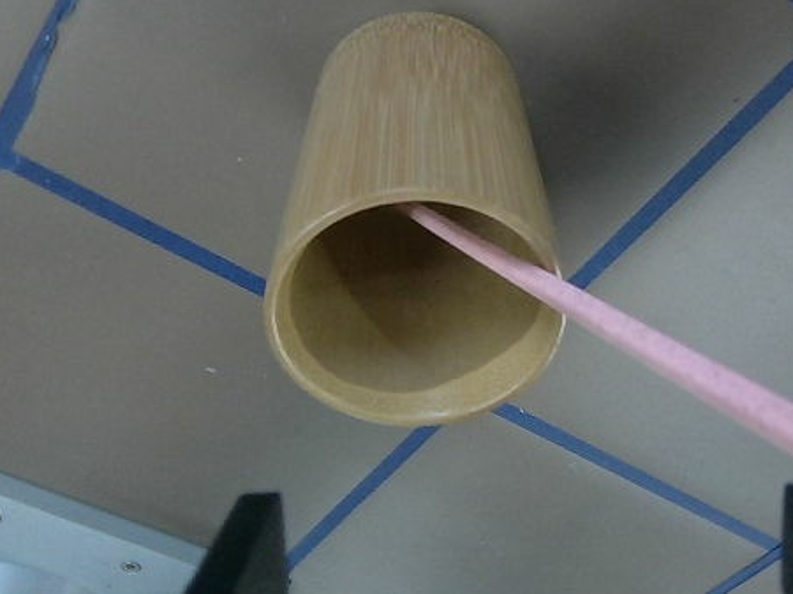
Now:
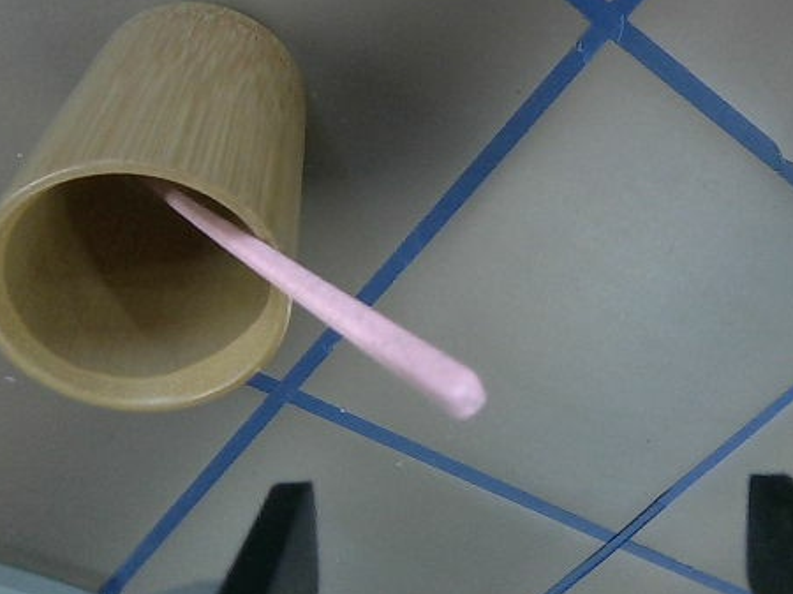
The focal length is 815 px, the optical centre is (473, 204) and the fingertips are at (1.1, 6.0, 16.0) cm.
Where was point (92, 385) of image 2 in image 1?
[359, 399]
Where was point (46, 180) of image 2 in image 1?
[349, 207]
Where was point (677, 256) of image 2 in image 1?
out of view
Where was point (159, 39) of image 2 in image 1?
[405, 53]
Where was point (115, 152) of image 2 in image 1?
[415, 180]
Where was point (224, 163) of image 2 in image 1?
[509, 187]
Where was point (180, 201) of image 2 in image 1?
[432, 219]
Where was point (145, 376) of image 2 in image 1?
[405, 391]
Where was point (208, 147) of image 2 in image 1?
[493, 171]
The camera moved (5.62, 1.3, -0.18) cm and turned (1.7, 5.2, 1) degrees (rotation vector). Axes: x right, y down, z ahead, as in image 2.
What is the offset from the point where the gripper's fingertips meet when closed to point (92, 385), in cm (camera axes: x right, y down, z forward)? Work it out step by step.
Match in image 1: (359, 399)
Lens distortion: small
With the camera's turn undone = (359, 399) rotated by (-1.7, -5.2, -1) degrees = (285, 431)
Disparity in x = 285 − 92 = 193 px
Pixels from centre = 285 − 473 = -188 px
Depth = (focal length × move right − pixels from centre × move ahead) / disparity = (815 × 5.62 − (-188) × (-0.18)) / 193 = (4580.3 − 33.84) / 193 = 4546.46 / 193 = 23.6 cm
Right of the camera = (x − centre x) × depth / focal length = (92 − 473) × 23.6 / 815 = -11.0 cm
Down from the camera = (y − centre y) × depth / focal length = (385 − 204) × 23.6 / 815 = 5.2 cm
Offset = (right, down, depth) − fingertips = (-11.0, 5.2, 23.6) − (1.1, 6.0, 16.0) = (-12.1, -0.8, 7.6) cm
Is that point where the fingertips would close? no
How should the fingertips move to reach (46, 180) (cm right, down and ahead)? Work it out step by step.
Match in image 1: (349, 207)
Lens distortion: small
With the camera's turn undone = (349, 207) rotated by (-1.7, -5.2, -1) degrees = (272, 234)
Disparity in x = 272 − 46 = 226 px
Pixels from centre = 272 − 473 = -201 px
Depth = (focal length × move right − pixels from centre × move ahead) / disparity = (815 × 5.62 − (-201) × (-0.18)) / 226 = (4580.3 − 36.18) / 226 = 4544.12 / 226 = 20.1 cm
Right of the camera = (x − centre x) × depth / focal length = (46 − 473) × 20.1 / 815 = -10.5 cm
Down from the camera = (y − centre y) × depth / focal length = (180 − 204) × 20.1 / 815 = -0.6 cm
Offset = (right, down, depth) − fingertips = (-10.5, -0.6, 20.1) − (1.1, 6.0, 16.0) = (-11.6, -6.6, 4.1) cm
Is that point where the fingertips would close? no
